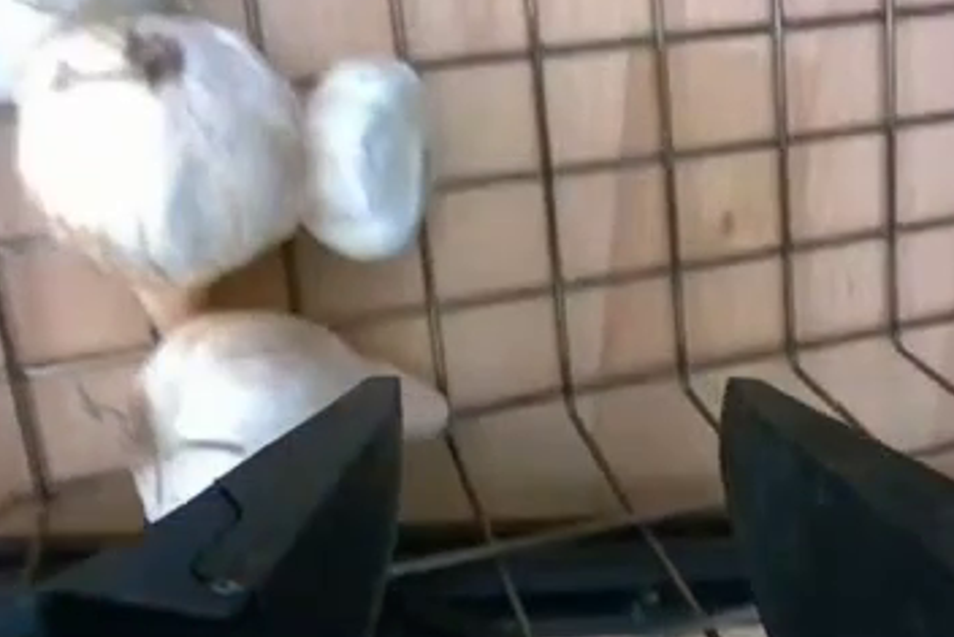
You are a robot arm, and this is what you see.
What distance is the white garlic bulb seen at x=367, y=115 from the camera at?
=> 15.4 centimetres.
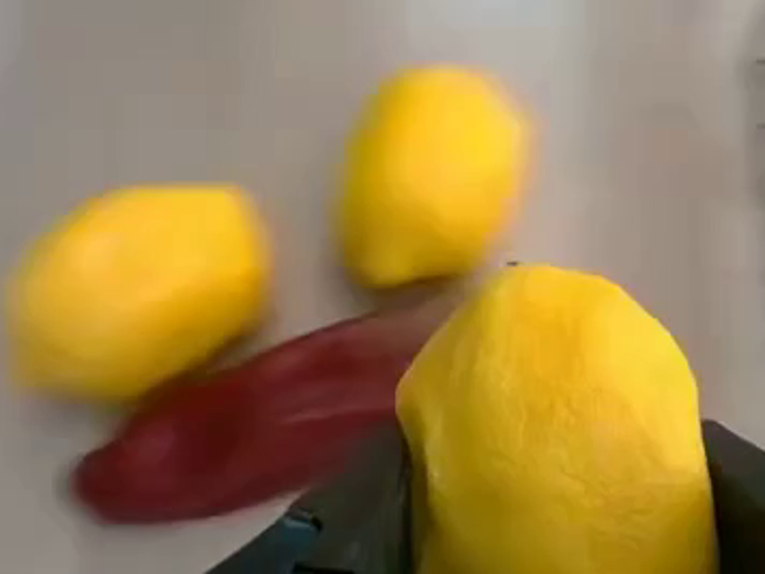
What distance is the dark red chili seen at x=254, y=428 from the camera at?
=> 17.4 centimetres.
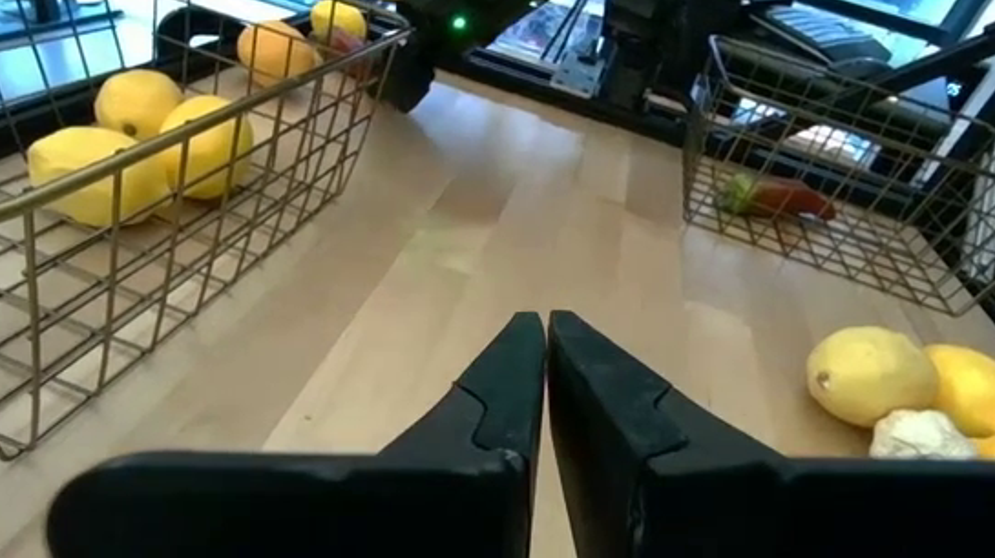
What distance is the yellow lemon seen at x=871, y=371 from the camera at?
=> 31.2 centimetres.
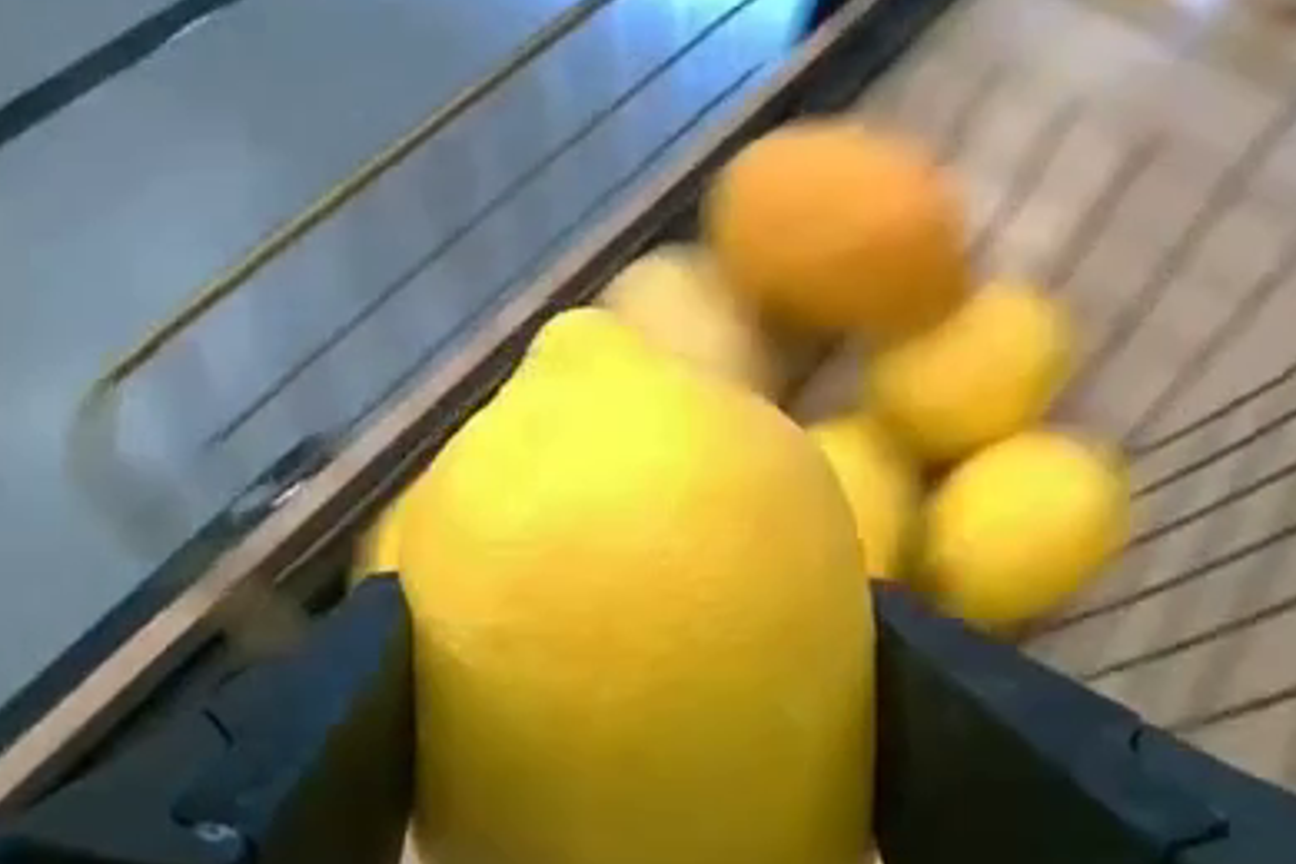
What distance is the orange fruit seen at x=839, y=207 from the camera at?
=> 30.4 centimetres.
